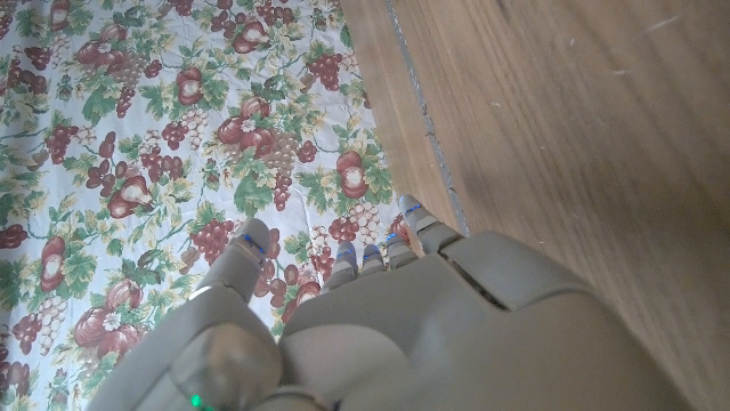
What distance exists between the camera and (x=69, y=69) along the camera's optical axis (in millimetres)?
601

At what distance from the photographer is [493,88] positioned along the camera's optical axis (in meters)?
0.159

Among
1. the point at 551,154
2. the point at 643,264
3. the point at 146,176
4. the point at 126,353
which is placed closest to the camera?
the point at 643,264

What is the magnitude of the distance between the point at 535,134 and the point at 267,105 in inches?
21.81

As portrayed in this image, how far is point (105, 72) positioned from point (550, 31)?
33.92 inches

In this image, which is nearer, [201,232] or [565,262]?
[565,262]

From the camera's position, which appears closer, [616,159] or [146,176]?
[616,159]

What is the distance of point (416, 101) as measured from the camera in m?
0.289

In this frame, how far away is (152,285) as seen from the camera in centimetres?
47.8

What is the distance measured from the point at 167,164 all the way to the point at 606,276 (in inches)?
26.63

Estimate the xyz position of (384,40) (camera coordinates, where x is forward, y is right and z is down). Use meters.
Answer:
(0.348, 0.035, -0.214)

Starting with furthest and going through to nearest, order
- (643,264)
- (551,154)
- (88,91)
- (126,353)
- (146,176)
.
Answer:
(88,91) > (146,176) > (126,353) > (551,154) > (643,264)

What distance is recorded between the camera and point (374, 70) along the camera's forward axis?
1.447 feet

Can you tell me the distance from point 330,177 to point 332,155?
45mm

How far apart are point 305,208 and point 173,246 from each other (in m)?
0.260

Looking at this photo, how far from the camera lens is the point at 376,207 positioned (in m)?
0.516

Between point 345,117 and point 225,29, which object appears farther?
point 225,29

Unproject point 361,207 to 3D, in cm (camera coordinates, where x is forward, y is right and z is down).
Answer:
(51.6, 0.3, -0.8)

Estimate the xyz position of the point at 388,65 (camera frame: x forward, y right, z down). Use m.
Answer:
(0.361, 0.041, -0.189)

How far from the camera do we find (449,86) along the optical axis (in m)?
0.210

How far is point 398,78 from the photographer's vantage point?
0.329 metres

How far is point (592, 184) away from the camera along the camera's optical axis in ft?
0.367

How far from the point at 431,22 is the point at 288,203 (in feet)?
1.272
